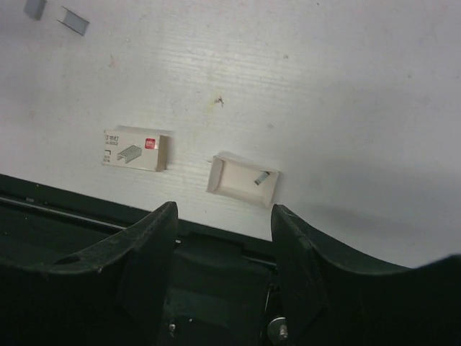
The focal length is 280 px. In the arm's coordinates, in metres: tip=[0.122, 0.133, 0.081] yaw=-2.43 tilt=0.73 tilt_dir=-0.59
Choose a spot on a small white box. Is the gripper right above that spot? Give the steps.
Small white box: pixel (235, 178)
Going straight down, the gripper lands at: (248, 177)
Gap right in the picture ~ -0.010 m
Gap up in the picture ~ -0.001 m
Picture right, in the arm's axes = (cos(yaw), sin(yaw)) = (cos(-2.43), sin(-2.43)) = (-0.757, -0.653)
Picture up, in the arm's axes = (-sin(yaw), cos(yaw)) = (0.653, -0.757)
Move = gap right * picture right + gap up * picture up = -0.010 * (-0.757, -0.653) + (-0.001) * (0.653, -0.757) = (0.007, 0.007) m
Target = tip + move = (0.122, 0.133) + (0.007, 0.007) = (0.129, 0.140) m
Distance to move = sqrt(0.007**2 + 0.007**2) = 0.010 m
Lined up (within 0.02 m)? 0.010 < 0.02, so yes
